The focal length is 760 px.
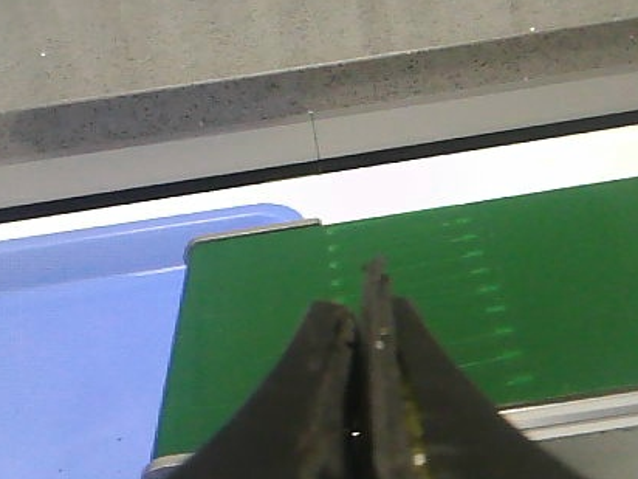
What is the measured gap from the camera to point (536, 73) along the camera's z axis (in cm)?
58.4

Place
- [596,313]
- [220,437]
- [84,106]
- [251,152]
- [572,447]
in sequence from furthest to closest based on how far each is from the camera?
[251,152], [84,106], [572,447], [596,313], [220,437]

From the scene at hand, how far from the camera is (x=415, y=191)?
581mm

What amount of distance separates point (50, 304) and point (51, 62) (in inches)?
9.04

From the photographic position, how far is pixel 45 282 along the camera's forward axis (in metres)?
0.545

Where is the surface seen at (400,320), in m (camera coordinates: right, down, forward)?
(0.011, 0.011, 0.106)

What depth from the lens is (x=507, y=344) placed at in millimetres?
344

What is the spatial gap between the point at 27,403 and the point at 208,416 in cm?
16.6

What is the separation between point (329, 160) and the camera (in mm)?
626

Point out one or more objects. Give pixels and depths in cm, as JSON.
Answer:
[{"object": "blue tray", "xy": [17, 396], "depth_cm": 46.4}]

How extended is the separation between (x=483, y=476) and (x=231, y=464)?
24 mm

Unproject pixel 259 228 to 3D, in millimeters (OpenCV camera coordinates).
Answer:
(-35, -7, 447)

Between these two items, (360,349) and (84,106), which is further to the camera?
(84,106)

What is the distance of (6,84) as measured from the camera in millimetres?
621

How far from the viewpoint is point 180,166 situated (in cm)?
62.0

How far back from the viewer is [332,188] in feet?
1.983

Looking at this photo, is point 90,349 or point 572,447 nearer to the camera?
point 572,447
